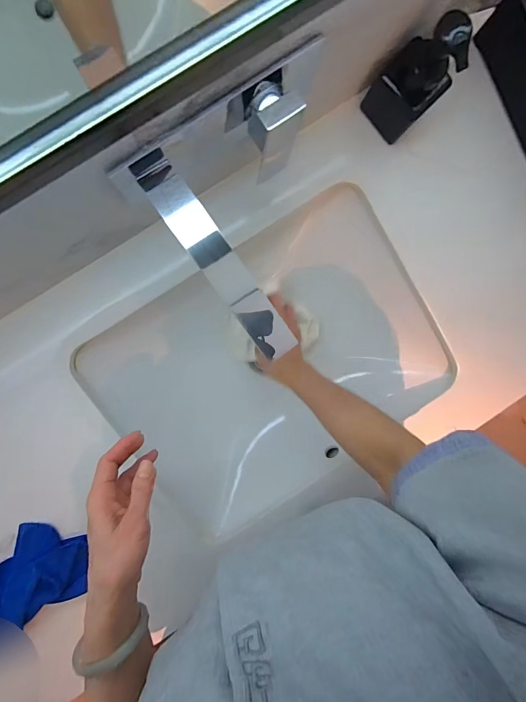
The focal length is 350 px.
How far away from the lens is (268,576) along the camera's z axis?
27.0 centimetres

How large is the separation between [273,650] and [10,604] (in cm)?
43.9

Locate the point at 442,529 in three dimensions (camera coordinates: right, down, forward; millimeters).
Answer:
(122, 122, 234)

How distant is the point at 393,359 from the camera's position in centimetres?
57.9

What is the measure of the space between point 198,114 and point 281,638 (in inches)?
15.19

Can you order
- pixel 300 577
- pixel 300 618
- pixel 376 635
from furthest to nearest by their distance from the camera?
pixel 300 577 > pixel 300 618 > pixel 376 635

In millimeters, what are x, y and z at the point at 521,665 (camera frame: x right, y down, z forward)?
(111, 135, 146)

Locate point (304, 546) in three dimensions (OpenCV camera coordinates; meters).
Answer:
(0.034, 0.164, 0.290)

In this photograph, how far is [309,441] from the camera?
58.7cm

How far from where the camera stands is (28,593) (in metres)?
0.464

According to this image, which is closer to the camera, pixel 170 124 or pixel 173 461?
pixel 170 124

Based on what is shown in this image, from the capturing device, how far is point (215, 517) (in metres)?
0.535

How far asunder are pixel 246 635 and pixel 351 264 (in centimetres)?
48.4

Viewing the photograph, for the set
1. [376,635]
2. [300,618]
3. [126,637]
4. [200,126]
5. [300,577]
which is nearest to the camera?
[376,635]

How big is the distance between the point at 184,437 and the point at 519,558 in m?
0.440

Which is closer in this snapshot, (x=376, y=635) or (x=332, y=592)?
(x=376, y=635)

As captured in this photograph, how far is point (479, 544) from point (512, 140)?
556 millimetres

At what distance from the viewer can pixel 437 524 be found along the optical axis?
241 millimetres

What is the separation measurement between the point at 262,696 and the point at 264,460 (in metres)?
0.404

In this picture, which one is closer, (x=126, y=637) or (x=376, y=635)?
(x=376, y=635)

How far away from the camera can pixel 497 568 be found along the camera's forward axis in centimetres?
18.9

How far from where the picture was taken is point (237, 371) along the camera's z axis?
1.915 feet

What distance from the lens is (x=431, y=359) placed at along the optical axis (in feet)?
1.822
